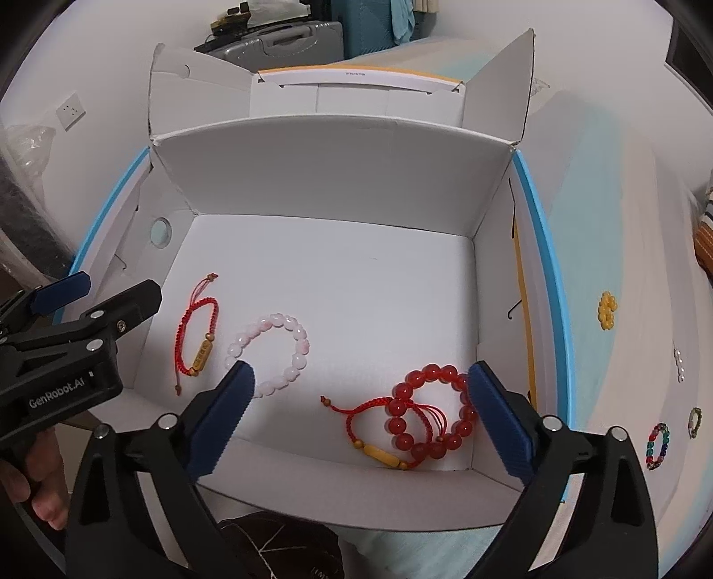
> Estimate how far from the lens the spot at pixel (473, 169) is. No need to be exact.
192 millimeters.
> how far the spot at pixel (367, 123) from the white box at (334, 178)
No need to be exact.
64 millimeters.
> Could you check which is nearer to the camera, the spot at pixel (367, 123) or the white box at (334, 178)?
The spot at pixel (367, 123).
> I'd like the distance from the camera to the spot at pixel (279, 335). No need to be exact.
222 millimeters.
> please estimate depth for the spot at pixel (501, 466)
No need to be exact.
130 millimeters.
